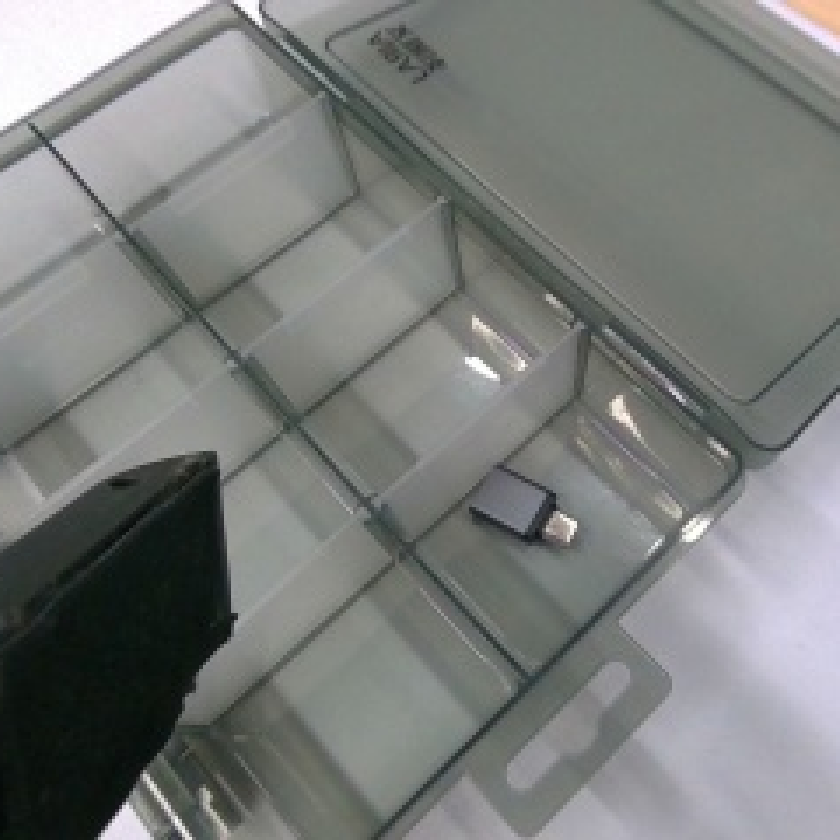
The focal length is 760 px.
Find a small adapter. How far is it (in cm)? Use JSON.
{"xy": [512, 502], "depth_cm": 19.3}
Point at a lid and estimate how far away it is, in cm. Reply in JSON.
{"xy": [754, 201], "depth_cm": 23.0}
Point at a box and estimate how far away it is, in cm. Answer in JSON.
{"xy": [393, 246], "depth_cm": 18.4}
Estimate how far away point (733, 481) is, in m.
0.16
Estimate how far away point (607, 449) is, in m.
0.20
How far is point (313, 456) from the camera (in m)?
0.20
